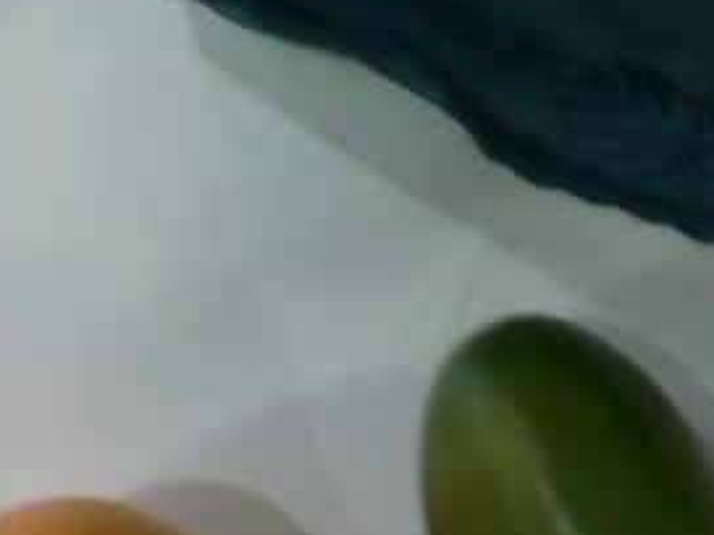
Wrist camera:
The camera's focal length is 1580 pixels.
Depth of the point at column 72, row 127 from the viewer?
about 277 millimetres
Let me know the depth of the point at column 224, row 410.
about 259 millimetres
How much distance separates the camera from the point at column 64, row 413?
about 274 millimetres
Please give distance of the point at column 284, row 289 from the point at column 224, row 410.
about 22 millimetres
